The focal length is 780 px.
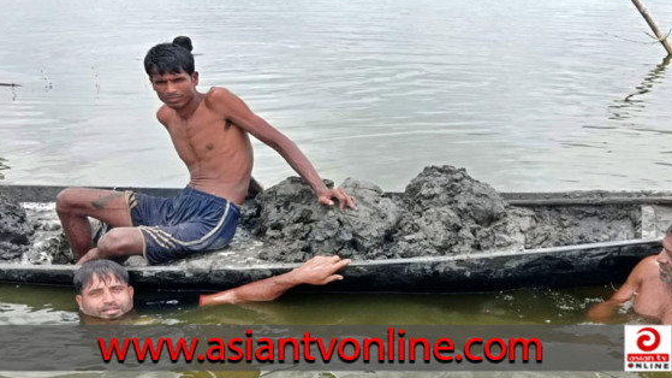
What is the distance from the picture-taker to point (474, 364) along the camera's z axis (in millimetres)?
3967

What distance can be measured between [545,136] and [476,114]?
3.85ft

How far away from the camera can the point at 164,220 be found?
506 cm

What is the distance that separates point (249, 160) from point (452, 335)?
1.73 metres

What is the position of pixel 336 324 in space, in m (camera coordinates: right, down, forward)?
(0.00, 0.78, 4.50)

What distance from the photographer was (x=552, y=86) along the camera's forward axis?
1066 centimetres

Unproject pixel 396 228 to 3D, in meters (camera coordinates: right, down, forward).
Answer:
(0.38, 0.25, 4.89)

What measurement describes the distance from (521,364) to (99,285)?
7.56ft

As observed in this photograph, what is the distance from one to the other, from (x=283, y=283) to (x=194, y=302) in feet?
1.94

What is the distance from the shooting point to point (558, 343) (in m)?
4.15

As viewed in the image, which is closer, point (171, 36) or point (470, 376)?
point (470, 376)

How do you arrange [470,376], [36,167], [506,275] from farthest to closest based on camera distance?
[36,167] → [506,275] → [470,376]

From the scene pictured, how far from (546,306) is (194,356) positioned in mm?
2038

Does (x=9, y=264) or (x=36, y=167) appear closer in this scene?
(x=9, y=264)

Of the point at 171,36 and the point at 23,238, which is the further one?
the point at 171,36

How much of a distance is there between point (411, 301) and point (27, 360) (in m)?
2.14

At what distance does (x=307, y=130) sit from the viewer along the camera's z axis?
902 centimetres

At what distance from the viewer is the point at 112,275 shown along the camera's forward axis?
439 cm

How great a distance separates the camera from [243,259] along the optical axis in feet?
16.0

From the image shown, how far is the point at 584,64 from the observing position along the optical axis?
12.1 metres

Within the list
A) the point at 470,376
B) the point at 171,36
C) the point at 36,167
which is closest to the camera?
the point at 470,376

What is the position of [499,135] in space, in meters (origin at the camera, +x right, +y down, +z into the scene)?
(1.81, -0.59, 8.59)

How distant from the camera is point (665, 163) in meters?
7.49
